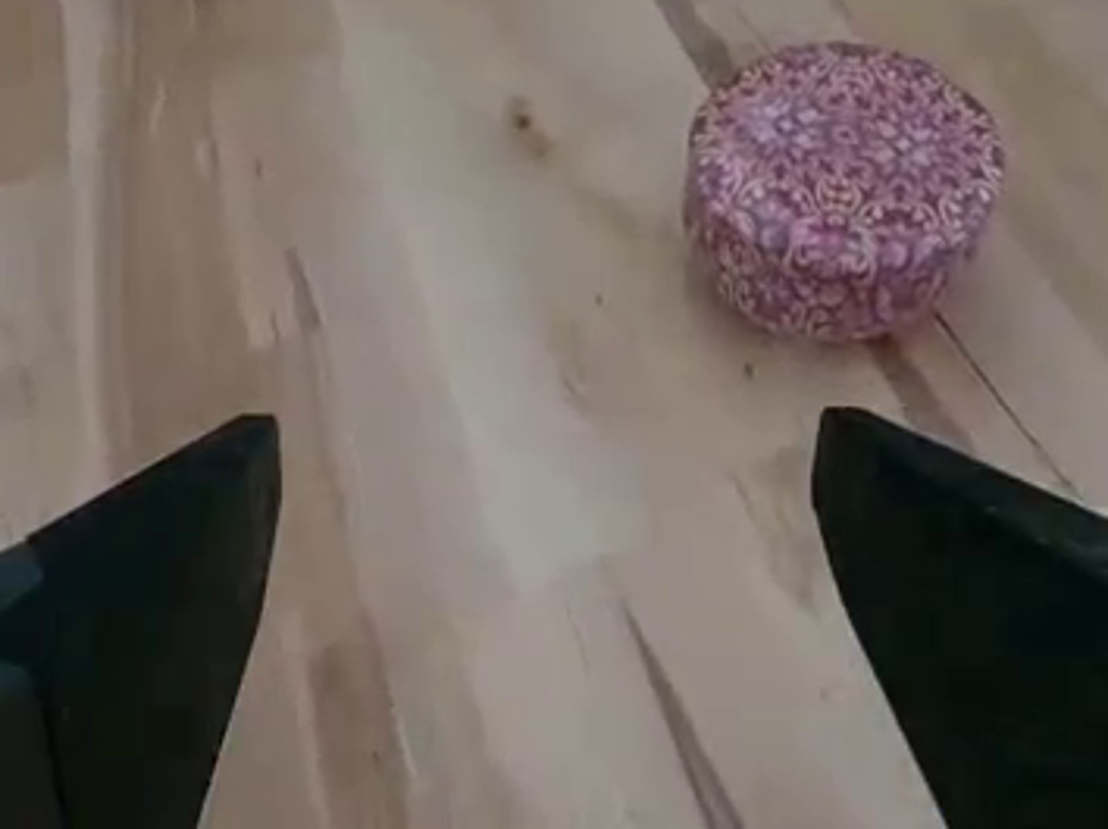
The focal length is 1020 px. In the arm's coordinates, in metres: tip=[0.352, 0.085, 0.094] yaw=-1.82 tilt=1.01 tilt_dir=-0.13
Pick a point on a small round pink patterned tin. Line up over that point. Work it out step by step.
Small round pink patterned tin: at (843, 148)
Going straight down, the gripper lands at: (613, 695)
Gap right in the image ≈ 0.058 m
Gap up in the image ≈ 0.092 m
Image right, in the arm's axes = (cos(yaw), sin(yaw)) = (cos(-1.82), sin(-1.82)) = (-0.247, -0.969)
Image up, in the arm's axes = (-sin(yaw), cos(yaw)) = (0.969, -0.247)
Move = gap right * image right + gap up * image up = 0.058 * (-0.247, -0.969) + 0.092 * (0.969, -0.247) = (0.075, -0.079) m
Goal = tip + move = (0.352, 0.085) + (0.075, -0.079) = (0.427, 0.006) m
Distance to move = sqrt(0.075^2 + (-0.079)^2) = 0.109 m
Lined up already (within 0.02 m)? 0.109 >= 0.02, so no
